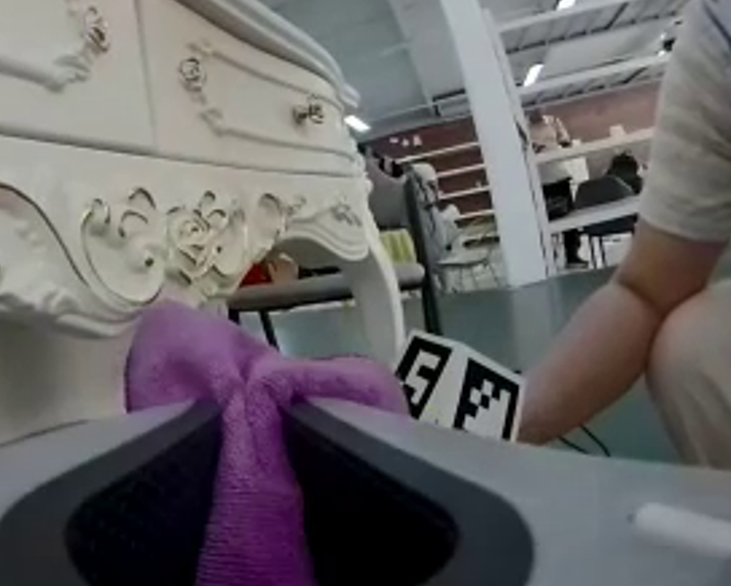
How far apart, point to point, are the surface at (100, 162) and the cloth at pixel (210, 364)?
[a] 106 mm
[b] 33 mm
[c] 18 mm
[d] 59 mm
a

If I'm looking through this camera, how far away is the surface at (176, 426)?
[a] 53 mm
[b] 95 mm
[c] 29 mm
b

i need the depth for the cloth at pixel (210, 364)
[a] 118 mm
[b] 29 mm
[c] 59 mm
a

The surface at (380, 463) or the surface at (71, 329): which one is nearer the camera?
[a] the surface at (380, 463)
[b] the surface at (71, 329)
a

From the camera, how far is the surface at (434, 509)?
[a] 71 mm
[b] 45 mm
a

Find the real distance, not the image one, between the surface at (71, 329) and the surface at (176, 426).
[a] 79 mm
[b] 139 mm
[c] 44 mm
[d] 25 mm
a

